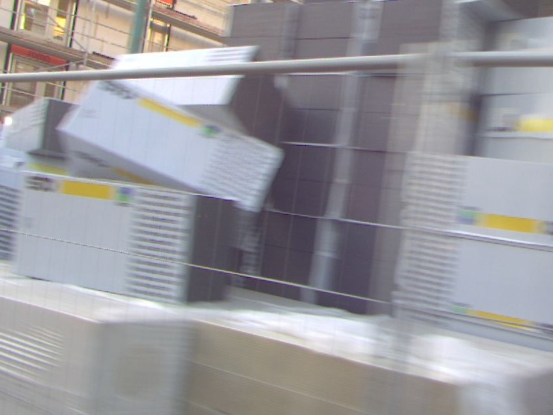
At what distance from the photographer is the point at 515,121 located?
3.73 m

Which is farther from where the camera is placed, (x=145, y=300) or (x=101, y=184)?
(x=101, y=184)

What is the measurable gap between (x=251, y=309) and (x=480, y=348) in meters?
1.17

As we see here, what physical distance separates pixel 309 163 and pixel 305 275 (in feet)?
2.11

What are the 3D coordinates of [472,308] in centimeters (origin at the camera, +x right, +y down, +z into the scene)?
(97, 48, 338)

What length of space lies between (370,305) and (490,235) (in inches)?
33.4

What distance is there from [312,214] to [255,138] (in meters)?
0.53

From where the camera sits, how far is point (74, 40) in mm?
23272

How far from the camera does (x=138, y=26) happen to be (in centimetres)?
600

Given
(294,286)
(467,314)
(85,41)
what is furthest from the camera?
(85,41)

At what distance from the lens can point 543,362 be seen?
9.78ft

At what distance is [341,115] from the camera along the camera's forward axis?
13.4 ft

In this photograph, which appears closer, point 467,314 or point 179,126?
point 467,314

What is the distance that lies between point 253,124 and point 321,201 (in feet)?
1.85

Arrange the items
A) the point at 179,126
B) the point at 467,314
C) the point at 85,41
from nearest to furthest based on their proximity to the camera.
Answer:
the point at 467,314 → the point at 179,126 → the point at 85,41

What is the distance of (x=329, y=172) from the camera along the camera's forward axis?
4.10 metres

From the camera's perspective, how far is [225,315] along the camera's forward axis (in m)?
3.27

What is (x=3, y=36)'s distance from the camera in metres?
21.6

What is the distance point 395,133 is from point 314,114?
1.88 ft

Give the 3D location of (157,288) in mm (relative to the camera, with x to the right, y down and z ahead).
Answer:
(-542, 371, 3498)

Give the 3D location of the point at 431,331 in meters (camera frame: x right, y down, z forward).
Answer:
(0.79, 0.62, 3.55)

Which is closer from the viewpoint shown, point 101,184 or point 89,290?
point 89,290

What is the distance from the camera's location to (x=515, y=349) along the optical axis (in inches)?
125
